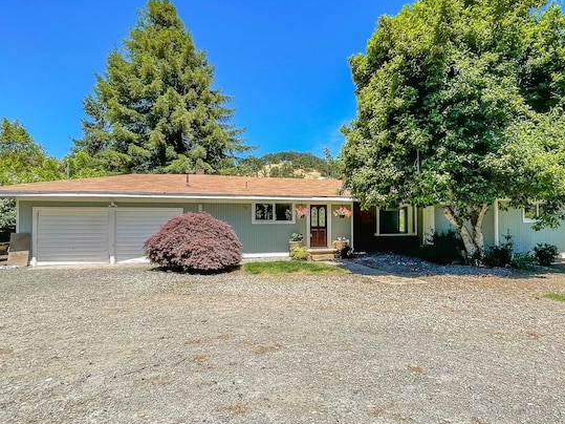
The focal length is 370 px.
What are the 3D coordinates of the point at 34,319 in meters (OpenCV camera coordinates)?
(-4.12, 1.78, 6.43)

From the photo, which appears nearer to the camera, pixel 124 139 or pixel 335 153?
pixel 335 153

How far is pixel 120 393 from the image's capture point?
11.9 ft

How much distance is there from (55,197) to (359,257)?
11145 millimetres

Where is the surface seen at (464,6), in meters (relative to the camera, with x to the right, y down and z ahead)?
(6.22, -6.99, 12.00)

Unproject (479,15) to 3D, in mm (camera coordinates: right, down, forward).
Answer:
(6198, -6181, 11051)

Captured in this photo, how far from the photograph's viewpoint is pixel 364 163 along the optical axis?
1169 cm

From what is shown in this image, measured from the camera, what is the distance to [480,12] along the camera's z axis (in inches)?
436

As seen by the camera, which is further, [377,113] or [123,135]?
[123,135]

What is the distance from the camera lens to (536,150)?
31.0 ft

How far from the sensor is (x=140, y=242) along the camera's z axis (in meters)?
13.7

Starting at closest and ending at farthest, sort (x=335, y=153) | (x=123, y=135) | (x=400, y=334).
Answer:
(x=400, y=334), (x=335, y=153), (x=123, y=135)

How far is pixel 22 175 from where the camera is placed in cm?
2162

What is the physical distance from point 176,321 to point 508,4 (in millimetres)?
13720

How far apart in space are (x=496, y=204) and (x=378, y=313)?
10034 mm

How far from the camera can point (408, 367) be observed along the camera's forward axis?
4.08 meters

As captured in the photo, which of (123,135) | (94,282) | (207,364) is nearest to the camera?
(207,364)

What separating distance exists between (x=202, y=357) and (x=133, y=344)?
1.15m

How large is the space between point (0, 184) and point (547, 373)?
2263 centimetres

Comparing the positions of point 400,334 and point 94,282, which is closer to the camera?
point 400,334

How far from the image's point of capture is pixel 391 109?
10473 mm

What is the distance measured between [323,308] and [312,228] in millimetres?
8568

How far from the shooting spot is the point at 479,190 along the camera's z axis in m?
9.98
